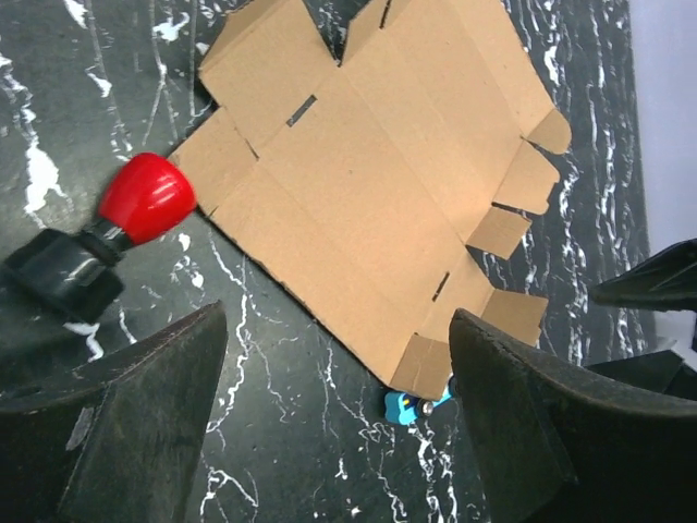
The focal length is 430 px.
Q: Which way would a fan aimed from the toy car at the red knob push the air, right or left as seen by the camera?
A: left
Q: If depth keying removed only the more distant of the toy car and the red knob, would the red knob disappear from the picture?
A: no
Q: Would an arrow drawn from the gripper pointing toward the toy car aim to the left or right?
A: right
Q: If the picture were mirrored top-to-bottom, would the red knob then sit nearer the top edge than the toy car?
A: no
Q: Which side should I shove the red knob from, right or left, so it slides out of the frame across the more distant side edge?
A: left
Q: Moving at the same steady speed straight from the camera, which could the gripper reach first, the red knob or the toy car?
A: the red knob
